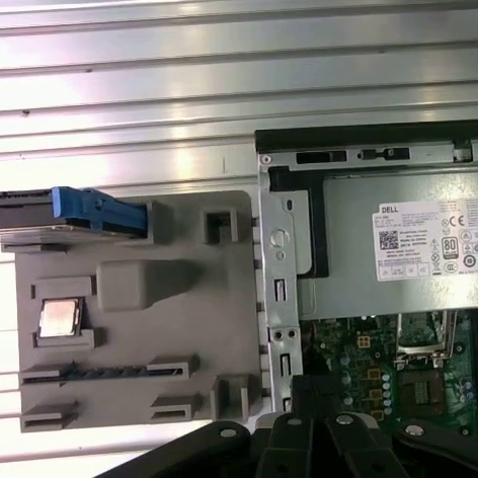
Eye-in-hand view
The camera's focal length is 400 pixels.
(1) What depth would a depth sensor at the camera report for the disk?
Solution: 22.1 cm
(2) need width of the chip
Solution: 3.5 cm
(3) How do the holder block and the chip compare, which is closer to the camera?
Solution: The holder block
